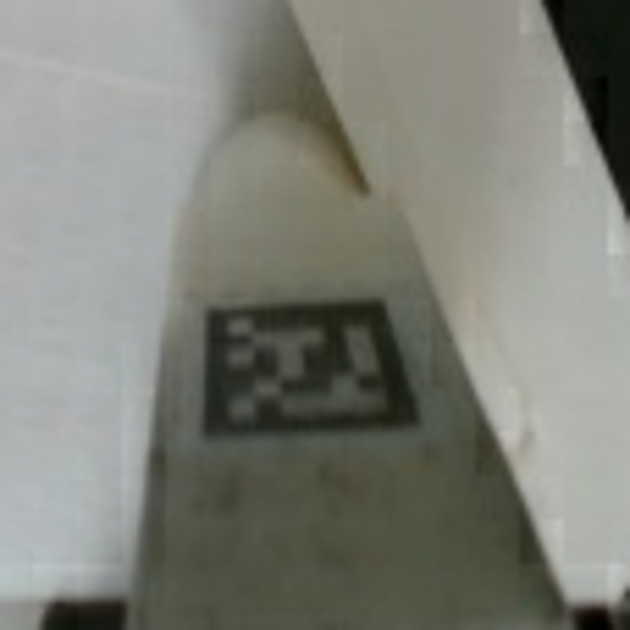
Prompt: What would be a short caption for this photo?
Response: Close-up of a grey, round-tipped piece between pale surfaces

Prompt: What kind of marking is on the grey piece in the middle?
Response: A black-bordered, blocky square-code marker

Prompt: dist the surface at column 174, row 146 to the panel @ column 455, row 35, in mm?
Response: Straight line: 49 mm.

Prompt: What's the camera depth reading for the surface at column 483, row 466, in mm?
Response: It's about 73 mm away.

Prompt: Which is closest to the camera between the surface at column 301, row 74 and the panel @ column 455, row 35?
Response: the panel @ column 455, row 35

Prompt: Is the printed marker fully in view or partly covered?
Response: Fully in view

